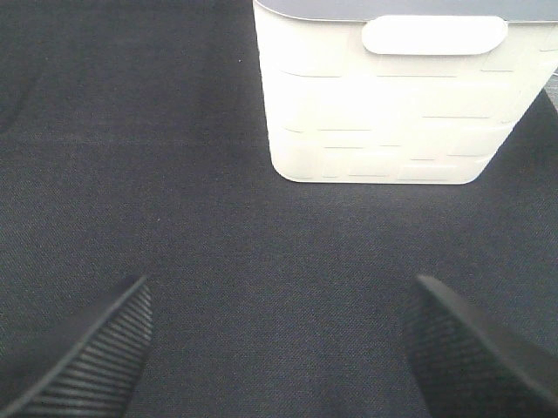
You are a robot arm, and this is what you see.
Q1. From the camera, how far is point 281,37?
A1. about 28.8 centimeters

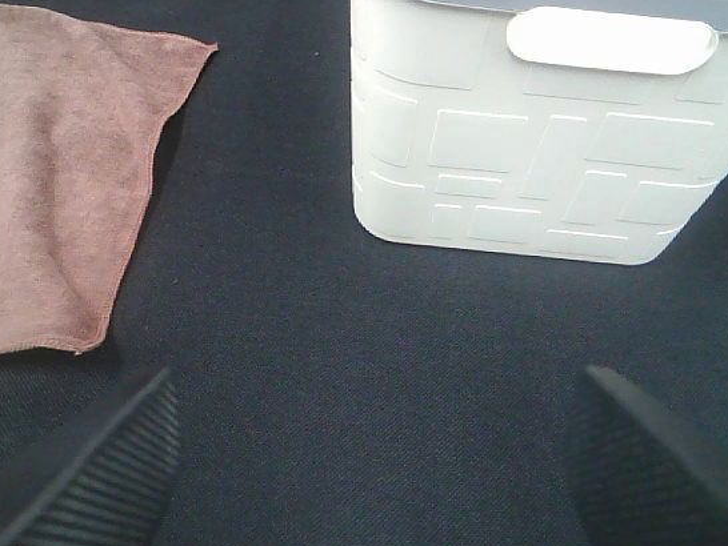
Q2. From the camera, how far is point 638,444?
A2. about 9.4 centimeters

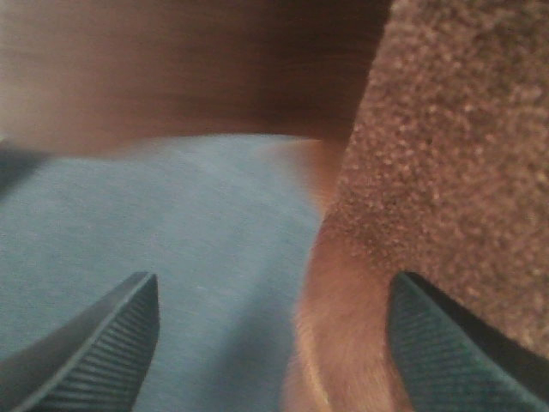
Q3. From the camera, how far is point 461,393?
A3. about 8.2 centimeters

